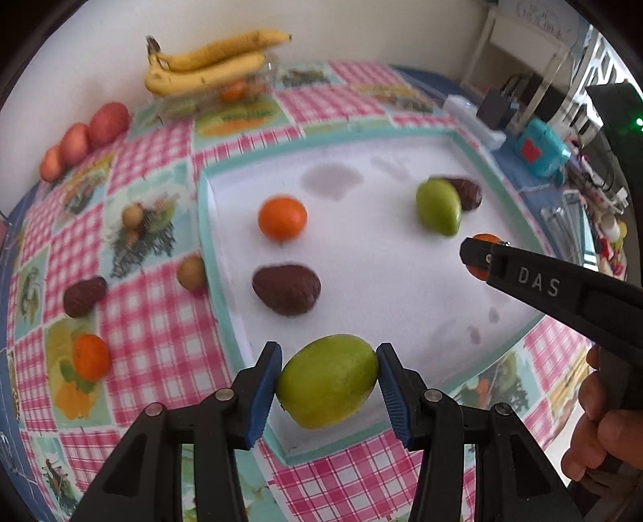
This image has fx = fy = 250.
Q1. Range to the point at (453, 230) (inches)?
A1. 7.0 in

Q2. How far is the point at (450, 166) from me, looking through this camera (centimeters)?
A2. 24.0 cm

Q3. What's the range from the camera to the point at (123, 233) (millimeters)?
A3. 182 mm

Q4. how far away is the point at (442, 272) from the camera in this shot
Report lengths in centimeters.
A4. 18.9 cm

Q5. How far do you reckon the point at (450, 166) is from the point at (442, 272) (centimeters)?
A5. 14.7 cm

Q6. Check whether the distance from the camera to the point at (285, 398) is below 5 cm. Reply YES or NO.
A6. NO

